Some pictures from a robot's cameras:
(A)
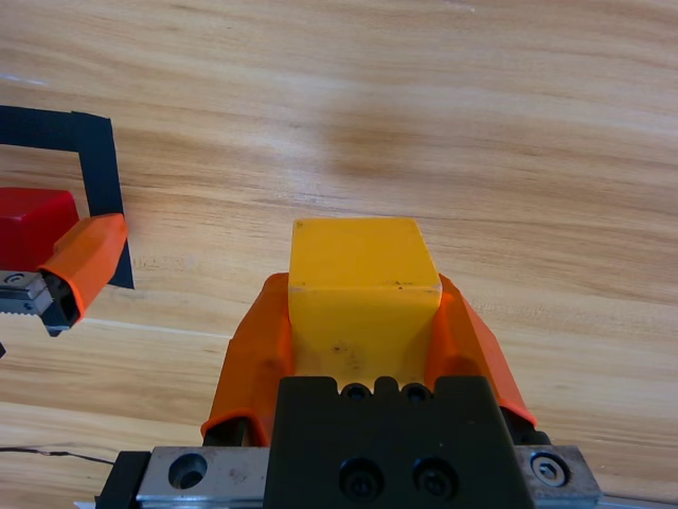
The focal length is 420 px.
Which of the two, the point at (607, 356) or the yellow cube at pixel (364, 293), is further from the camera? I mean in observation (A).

The point at (607, 356).

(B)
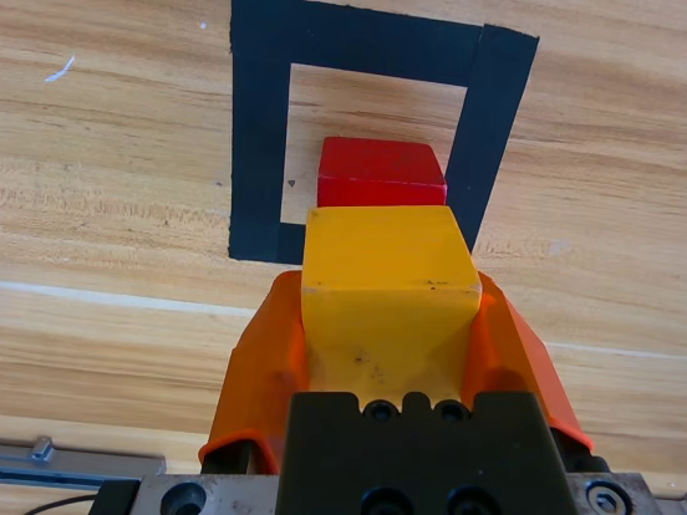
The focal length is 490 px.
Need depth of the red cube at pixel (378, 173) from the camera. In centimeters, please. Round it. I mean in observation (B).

15 centimeters.

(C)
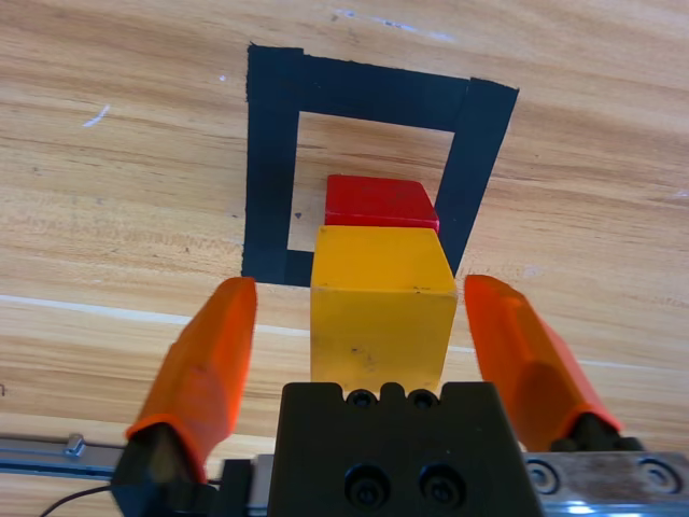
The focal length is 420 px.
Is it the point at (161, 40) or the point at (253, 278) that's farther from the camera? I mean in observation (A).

The point at (253, 278).

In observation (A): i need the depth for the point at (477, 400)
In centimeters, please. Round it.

8 centimeters.

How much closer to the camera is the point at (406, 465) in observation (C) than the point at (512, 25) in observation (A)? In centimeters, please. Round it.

11 centimeters.

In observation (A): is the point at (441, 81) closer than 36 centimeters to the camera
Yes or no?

Yes.

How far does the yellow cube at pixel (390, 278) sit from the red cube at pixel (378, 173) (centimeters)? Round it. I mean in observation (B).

5 centimeters.

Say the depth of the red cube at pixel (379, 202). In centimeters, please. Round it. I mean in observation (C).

15 centimeters.

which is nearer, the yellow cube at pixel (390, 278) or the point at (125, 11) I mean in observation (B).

The yellow cube at pixel (390, 278).

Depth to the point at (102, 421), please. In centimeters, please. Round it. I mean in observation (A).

32 centimeters.

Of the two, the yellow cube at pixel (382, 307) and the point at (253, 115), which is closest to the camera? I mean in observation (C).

The yellow cube at pixel (382, 307).

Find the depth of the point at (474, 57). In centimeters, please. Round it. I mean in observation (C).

15 centimeters.

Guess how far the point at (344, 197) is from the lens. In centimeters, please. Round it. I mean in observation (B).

15 centimeters.

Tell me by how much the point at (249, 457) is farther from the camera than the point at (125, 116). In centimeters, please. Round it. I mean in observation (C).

11 centimeters.

